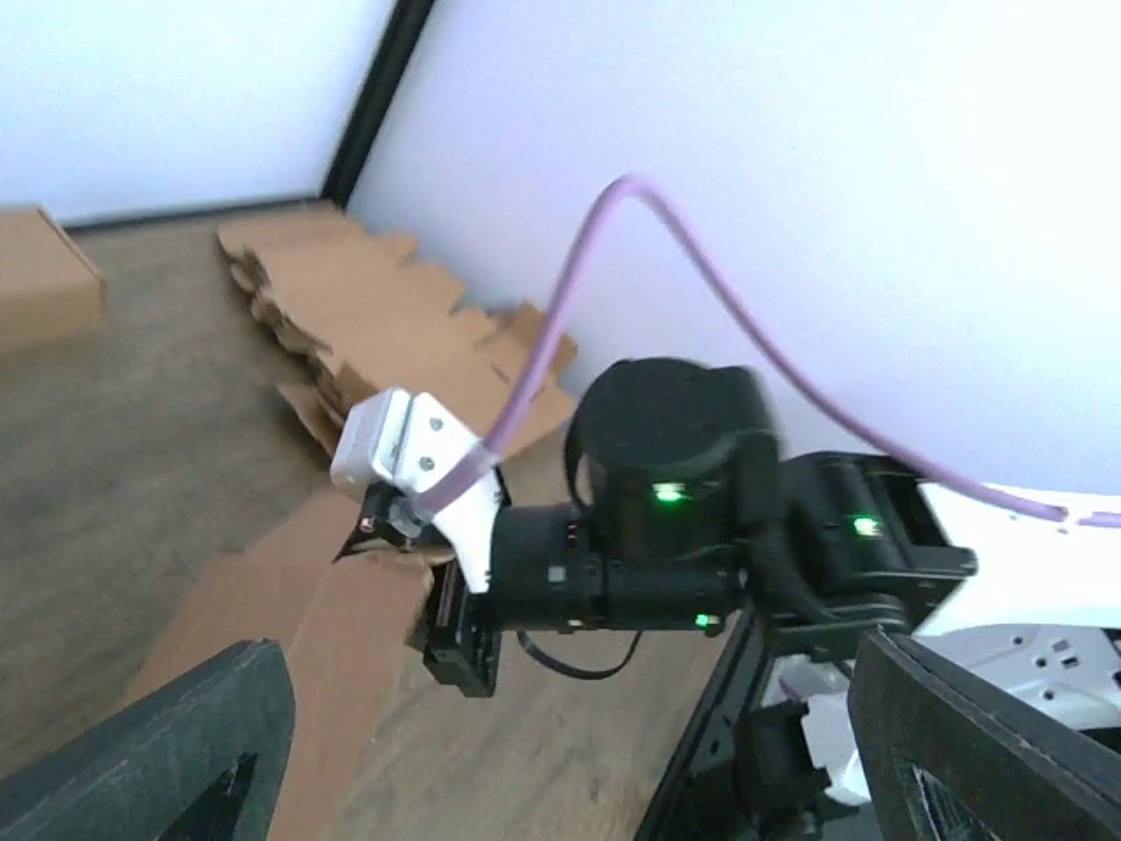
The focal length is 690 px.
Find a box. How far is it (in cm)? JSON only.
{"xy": [53, 289], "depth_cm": 50.8}
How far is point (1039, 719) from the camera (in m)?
0.066
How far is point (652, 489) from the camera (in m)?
0.231
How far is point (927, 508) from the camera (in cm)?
29.6
